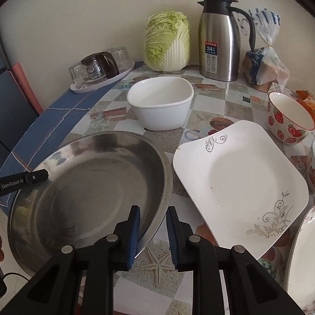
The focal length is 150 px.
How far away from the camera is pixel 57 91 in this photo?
862 mm

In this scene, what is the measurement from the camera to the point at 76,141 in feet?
0.736

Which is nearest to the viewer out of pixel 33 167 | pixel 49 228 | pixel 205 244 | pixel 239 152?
pixel 205 244

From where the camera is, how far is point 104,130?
0.934ft

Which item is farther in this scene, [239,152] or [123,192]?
[239,152]

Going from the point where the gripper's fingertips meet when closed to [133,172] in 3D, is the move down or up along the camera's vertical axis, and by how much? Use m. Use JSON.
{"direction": "up", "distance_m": 0.028}

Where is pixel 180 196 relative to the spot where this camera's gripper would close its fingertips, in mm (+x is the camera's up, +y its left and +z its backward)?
(-2, -34, -57)

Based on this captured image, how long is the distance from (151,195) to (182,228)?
0.080 metres

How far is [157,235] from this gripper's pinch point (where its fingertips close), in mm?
52

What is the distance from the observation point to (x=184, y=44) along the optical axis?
13.06 inches

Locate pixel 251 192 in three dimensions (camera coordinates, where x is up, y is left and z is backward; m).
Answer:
(-0.043, -0.125, -0.165)

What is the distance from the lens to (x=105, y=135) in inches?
8.60

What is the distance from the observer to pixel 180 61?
37.0cm

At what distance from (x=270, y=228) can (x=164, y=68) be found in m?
0.458

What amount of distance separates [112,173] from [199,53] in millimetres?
418

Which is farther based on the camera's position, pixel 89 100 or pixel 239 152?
pixel 89 100

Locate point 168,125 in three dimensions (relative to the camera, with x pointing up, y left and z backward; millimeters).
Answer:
(54, -19, -244)

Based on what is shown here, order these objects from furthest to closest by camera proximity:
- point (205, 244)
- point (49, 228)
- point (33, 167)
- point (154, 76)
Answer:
point (154, 76)
point (33, 167)
point (49, 228)
point (205, 244)

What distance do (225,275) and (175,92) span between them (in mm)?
294

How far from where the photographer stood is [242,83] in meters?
0.356

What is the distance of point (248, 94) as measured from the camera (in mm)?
315

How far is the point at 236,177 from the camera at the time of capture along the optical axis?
0.595 ft

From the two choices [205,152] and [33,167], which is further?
[33,167]

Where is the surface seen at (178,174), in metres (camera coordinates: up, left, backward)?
(-0.019, -0.024, -0.169)

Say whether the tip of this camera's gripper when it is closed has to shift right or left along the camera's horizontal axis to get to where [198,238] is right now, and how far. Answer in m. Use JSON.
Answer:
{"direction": "right", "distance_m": 0.028}

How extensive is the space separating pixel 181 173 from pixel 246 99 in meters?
0.282

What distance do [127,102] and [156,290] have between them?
14.34 inches
